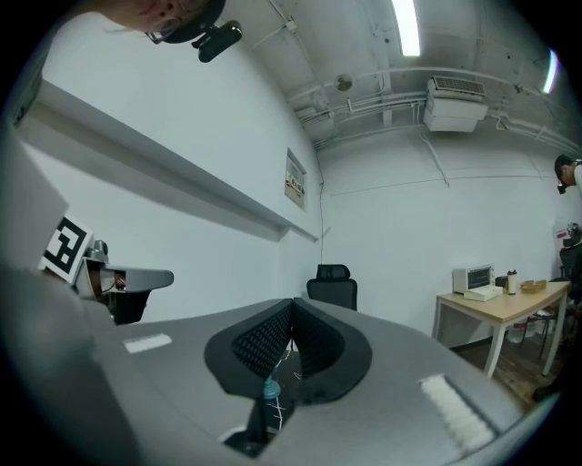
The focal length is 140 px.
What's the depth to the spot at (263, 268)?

98.6 cm

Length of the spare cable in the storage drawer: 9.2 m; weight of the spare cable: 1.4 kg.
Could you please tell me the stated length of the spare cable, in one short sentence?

The stated length of the spare cable is 9.2 m.

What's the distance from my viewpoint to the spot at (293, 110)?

146.9 cm

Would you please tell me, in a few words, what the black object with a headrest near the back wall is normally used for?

Sitting on.

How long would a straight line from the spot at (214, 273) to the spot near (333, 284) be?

101.6 cm

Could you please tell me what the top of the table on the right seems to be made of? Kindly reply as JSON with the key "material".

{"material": "wood"}

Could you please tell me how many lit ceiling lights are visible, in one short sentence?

There are two lit ceiling lights visible.

